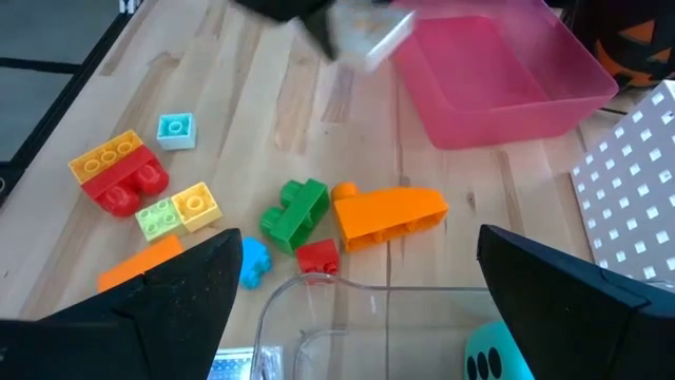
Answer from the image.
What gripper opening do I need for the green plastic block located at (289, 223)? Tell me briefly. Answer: 4.0 cm, roughly.
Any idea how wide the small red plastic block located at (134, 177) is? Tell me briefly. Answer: Just about 4.3 cm.
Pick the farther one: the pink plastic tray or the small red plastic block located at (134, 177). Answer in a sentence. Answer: I think the pink plastic tray.
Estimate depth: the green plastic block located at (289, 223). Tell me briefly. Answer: 28.8 cm from the camera.
